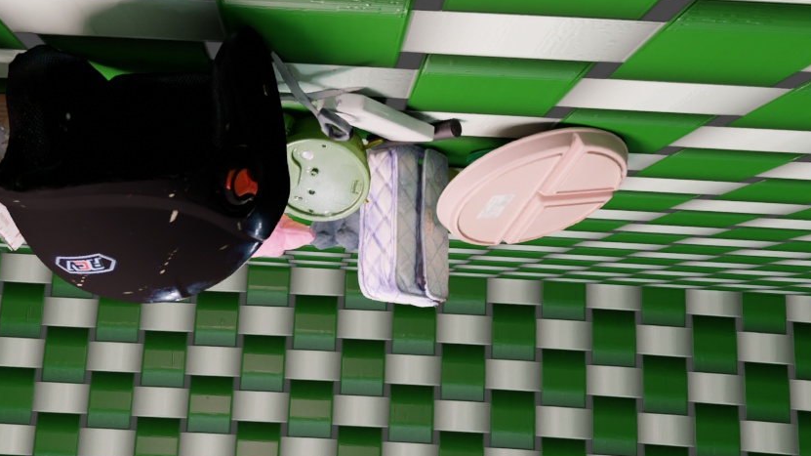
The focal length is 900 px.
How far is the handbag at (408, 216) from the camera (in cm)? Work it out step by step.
Edge pixels: (403, 145), (402, 304)
Real span ≈ 19.6 cm
Apparent span = √((403 - 402)² + (304 - 145)²) = 159 px
Depth = focal length · real span / apparent span = 900 · 19.6 / 159 = 110.9 cm
